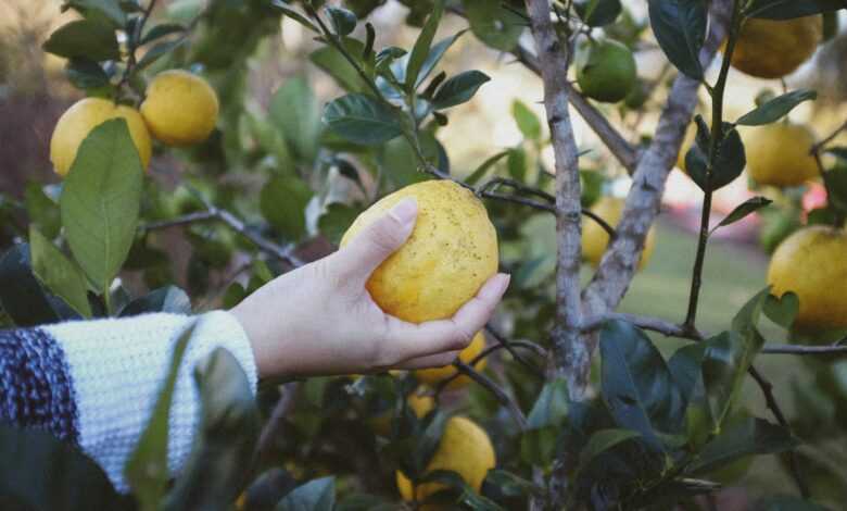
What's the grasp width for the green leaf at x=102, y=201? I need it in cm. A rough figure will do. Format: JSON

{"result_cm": 4}

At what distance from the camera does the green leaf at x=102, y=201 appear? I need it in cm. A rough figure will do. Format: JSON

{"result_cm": 69}

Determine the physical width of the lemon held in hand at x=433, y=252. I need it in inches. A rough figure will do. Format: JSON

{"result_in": 3}

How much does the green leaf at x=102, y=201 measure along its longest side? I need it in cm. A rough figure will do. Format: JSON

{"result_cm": 9}

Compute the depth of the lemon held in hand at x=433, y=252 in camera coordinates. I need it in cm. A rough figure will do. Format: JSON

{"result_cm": 70}

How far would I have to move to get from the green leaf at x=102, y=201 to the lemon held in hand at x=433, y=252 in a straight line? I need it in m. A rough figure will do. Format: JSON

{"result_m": 0.19}

